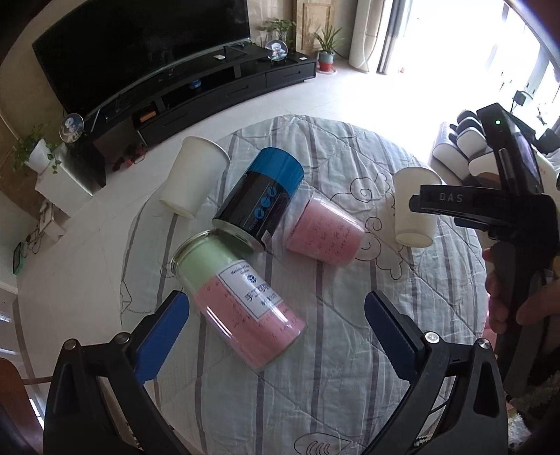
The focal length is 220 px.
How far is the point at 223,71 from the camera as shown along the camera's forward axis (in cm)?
125.5

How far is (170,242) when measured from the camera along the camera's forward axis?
258 mm

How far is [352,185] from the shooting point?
288 mm

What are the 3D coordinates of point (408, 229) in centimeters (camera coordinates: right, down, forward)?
(15.5, -0.1, 21.7)

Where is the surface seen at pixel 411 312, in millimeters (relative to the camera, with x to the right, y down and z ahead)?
(170, 103, 215)

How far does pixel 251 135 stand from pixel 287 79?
5.327ft

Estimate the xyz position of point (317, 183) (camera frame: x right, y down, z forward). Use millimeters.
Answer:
(59, -65, 291)

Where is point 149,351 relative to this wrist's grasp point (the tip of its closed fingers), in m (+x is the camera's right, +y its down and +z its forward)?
(-0.050, 0.014, -0.065)

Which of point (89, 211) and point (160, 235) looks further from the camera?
point (89, 211)

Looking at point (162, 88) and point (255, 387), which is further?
point (162, 88)

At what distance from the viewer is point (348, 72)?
1779 millimetres

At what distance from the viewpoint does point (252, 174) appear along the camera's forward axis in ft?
0.741

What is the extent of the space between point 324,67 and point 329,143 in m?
2.114

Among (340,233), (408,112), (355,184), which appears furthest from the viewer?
(408,112)

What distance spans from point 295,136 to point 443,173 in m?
1.537

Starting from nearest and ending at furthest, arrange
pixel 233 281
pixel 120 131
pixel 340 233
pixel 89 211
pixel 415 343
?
1. pixel 415 343
2. pixel 233 281
3. pixel 340 233
4. pixel 89 211
5. pixel 120 131

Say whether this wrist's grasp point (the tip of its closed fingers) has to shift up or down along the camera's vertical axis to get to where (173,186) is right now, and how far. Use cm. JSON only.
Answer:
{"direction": "up", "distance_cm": 8.5}

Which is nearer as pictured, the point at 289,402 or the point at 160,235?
the point at 289,402

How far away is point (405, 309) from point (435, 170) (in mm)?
1519

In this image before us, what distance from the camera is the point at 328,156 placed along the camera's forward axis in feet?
1.019

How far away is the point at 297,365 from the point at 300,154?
28.3 centimetres

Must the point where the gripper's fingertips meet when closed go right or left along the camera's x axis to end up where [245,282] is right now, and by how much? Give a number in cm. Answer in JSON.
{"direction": "left", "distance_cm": 2.5}

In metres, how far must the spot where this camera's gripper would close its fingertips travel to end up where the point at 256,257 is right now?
0.122

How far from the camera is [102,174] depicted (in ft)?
4.014

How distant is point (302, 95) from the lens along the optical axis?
1528mm

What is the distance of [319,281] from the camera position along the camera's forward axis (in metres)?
0.238

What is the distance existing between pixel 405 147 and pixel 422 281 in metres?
1.483
